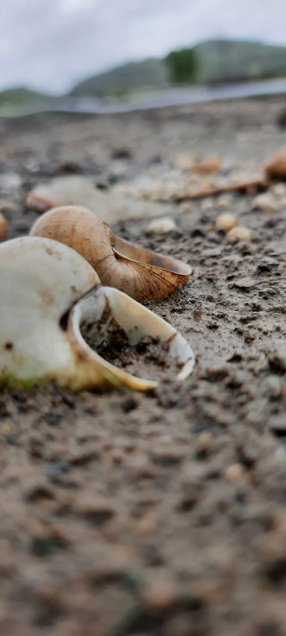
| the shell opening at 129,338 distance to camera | 13.2 cm |
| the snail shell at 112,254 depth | 14.9 cm |
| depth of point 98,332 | 12.9 cm |
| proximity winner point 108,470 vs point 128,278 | point 108,470 |
